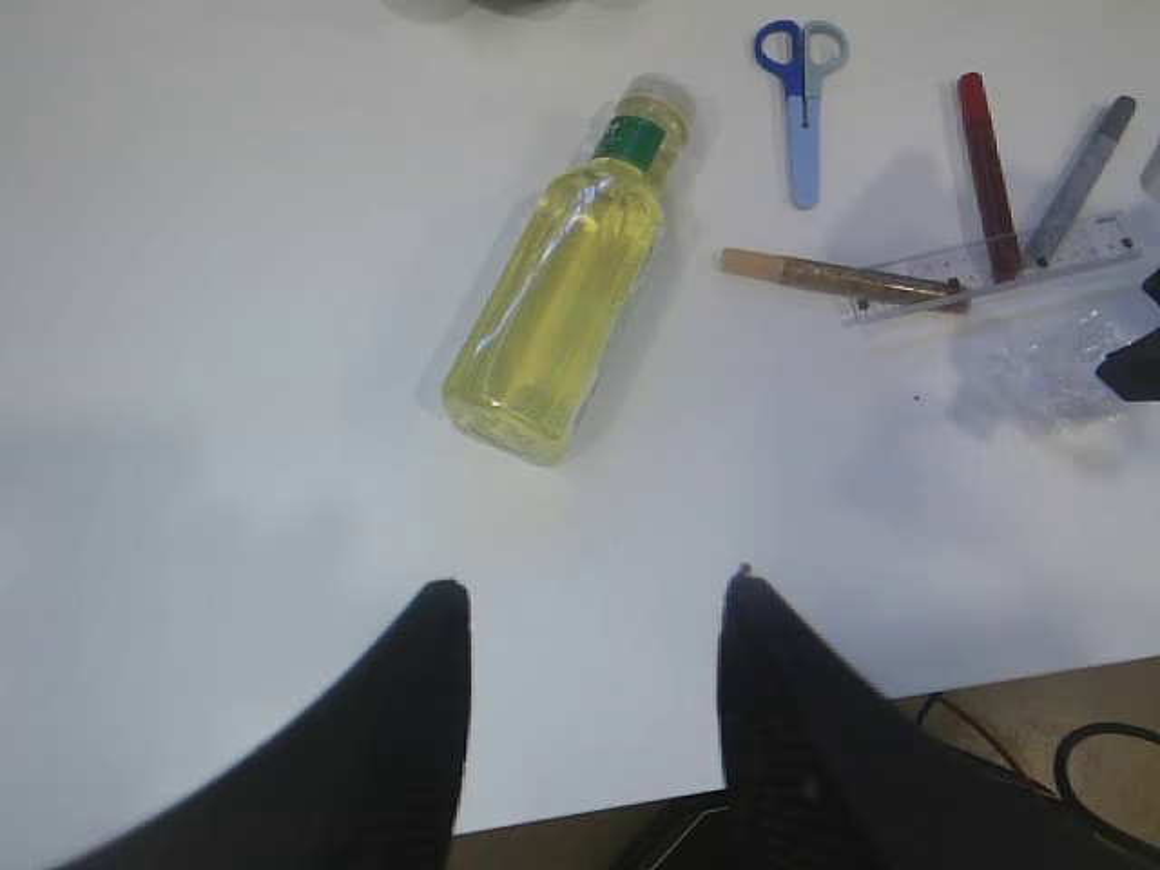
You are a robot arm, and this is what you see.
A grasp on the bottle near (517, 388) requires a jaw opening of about 2 in.
